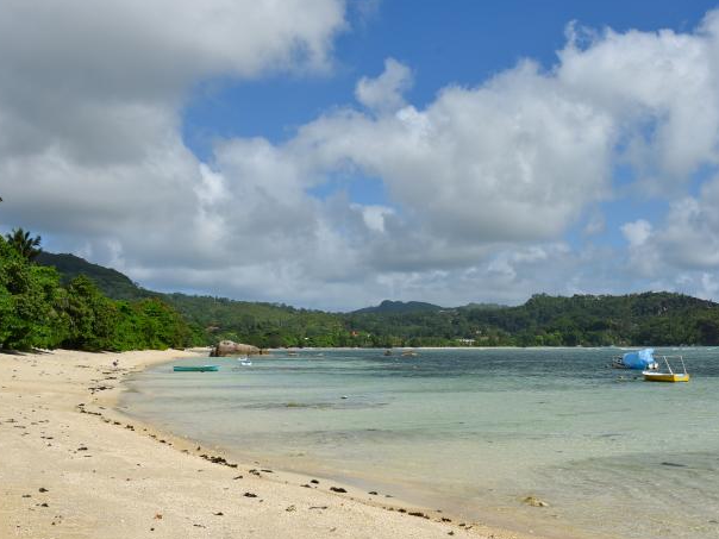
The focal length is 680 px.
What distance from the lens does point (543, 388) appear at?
7032cm

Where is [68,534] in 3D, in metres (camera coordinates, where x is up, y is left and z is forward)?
(-4.18, 4.57, 11.30)

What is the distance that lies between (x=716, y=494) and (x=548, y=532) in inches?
267

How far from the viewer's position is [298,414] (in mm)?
40686

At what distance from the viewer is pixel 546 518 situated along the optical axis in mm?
16094

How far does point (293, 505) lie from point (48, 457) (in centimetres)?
797

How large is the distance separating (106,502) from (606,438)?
23078mm

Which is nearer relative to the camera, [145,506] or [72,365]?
[145,506]

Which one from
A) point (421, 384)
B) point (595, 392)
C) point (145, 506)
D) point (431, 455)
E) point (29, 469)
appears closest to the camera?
point (145, 506)

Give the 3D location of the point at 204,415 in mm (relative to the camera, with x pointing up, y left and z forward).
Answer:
(-8224, 8680, 39568)

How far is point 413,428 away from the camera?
34.3m

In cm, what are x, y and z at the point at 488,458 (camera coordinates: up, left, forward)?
(-686, -474, 2486)

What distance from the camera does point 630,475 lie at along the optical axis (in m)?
21.2

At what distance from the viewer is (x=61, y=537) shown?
11.1 m

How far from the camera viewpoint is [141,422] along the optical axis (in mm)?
33131

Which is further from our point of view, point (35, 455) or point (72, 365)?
point (72, 365)

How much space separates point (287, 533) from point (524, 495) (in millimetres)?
8465

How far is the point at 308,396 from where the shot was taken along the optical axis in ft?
182

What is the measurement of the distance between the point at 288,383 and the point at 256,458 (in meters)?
51.2

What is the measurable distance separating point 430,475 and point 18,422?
51.0ft

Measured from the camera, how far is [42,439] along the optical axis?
73.8ft

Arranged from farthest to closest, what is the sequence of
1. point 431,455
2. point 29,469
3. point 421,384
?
point 421,384
point 431,455
point 29,469

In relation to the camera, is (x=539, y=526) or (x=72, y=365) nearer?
(x=539, y=526)
